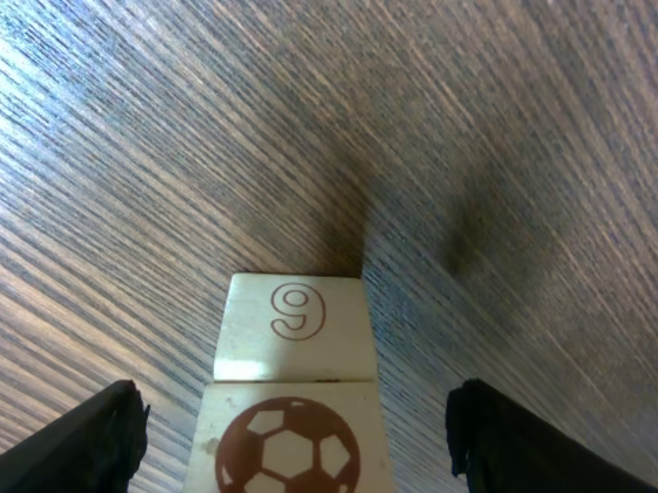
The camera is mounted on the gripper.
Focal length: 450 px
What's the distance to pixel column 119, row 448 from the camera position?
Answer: Around 8.4 cm
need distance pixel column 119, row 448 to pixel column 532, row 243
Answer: Around 9.8 cm
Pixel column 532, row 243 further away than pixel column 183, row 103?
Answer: Yes
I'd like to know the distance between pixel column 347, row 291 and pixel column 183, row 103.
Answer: Around 5.1 cm
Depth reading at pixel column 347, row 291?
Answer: Around 9.9 cm
